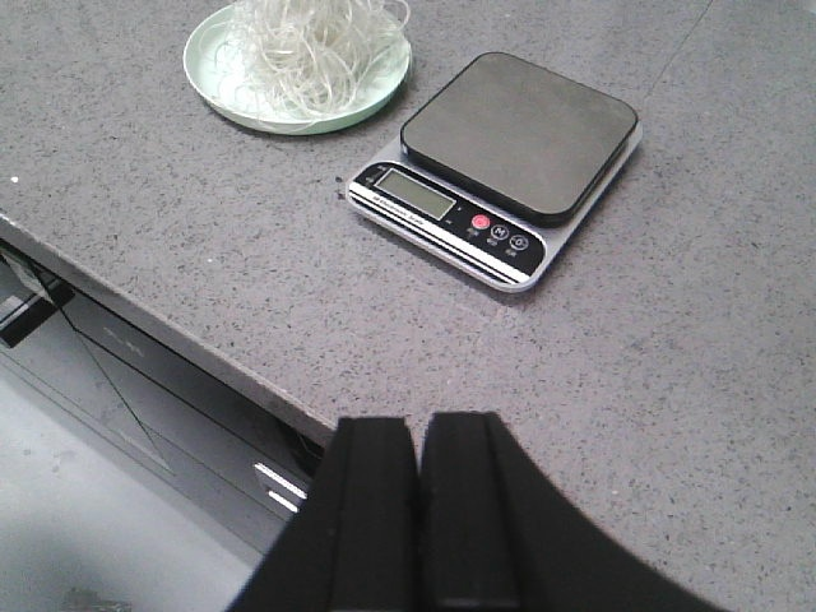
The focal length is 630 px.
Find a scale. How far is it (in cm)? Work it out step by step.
Location: (488, 179)
Edge pixels: (424, 106), (579, 222)
Size in pixels = √((579 − 424)² + (222 − 106)²) = 194 px
True size ≈ 14.1 cm
Depth = focal length × true size ÷ size in pixels = 630 × 14.1 ÷ 194 = 45.8 cm
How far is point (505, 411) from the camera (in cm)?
36.0
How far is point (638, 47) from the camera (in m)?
0.59
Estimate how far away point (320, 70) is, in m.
0.48
